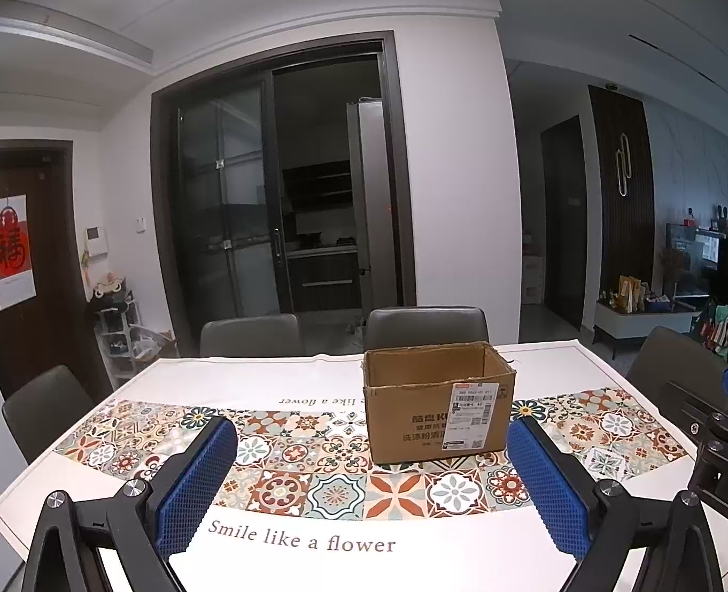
Point (595, 307) or point (202, 241): which one is nearer the camera?

It's point (202, 241).

camera to point (298, 416) distance pls

The depth is 0.67 metres.

At what distance from the camera does point (262, 118) appear?

The camera is 1.69 metres from point (262, 118).

How far is point (363, 211) from me, looking through this camera?

Looks like 1.92 metres.

How far does point (214, 224) lie from the point of view of this shot?

It's about 1.89 metres away.

Camera-to-point (647, 282) range?

Looks like 2.24 metres.

